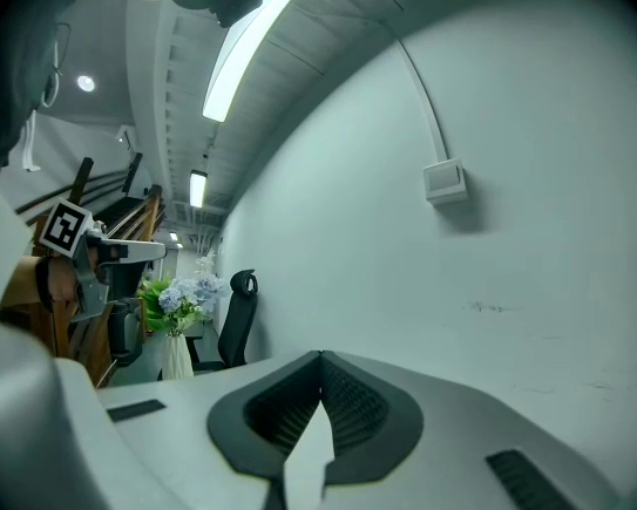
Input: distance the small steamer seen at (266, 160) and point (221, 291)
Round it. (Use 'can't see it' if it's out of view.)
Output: can't see it
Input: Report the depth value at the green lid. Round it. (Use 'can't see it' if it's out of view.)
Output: can't see it
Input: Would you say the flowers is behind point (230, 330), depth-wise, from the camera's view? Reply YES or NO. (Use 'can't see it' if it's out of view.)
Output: NO.
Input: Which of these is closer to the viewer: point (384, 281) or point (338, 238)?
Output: Point (384, 281).
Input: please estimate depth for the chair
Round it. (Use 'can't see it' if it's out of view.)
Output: 110 cm.
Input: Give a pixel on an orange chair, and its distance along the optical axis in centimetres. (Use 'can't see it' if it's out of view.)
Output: can't see it
